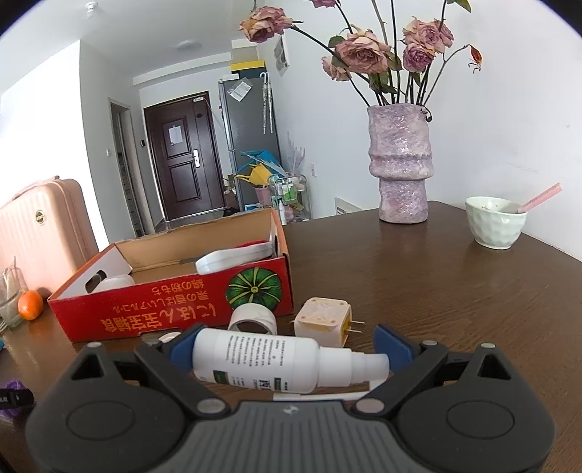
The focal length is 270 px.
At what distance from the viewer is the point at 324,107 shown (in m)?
1.324

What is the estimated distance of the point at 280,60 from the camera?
1.799 metres

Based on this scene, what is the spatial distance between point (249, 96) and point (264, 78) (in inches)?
10.92

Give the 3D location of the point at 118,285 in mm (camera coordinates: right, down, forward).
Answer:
(-256, 33, 341)

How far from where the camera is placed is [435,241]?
422 mm

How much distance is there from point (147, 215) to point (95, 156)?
1.468 m

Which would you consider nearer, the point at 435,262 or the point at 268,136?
the point at 435,262

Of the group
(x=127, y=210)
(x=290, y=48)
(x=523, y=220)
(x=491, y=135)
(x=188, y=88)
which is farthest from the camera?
(x=188, y=88)

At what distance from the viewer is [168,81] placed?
348.5cm

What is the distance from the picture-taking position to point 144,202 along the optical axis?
3480 mm

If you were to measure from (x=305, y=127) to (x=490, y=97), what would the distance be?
1549 millimetres

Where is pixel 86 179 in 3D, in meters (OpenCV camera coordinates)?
(-2.048, -0.832, 2.034)

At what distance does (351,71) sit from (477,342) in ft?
1.296

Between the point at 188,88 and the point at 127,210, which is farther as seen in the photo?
the point at 188,88

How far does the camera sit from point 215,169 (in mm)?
4346

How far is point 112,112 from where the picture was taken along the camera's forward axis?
105.48 inches

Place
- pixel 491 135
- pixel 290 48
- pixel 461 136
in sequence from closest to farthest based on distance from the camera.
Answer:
pixel 491 135 < pixel 461 136 < pixel 290 48

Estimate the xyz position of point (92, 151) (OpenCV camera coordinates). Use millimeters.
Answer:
(-2071, -1159, 2061)

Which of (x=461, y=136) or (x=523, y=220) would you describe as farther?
(x=461, y=136)

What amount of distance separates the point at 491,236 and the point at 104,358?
18.94 inches

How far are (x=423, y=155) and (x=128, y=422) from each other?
548mm

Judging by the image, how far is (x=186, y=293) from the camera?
0.874 ft

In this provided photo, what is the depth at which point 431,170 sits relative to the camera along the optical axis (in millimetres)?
466
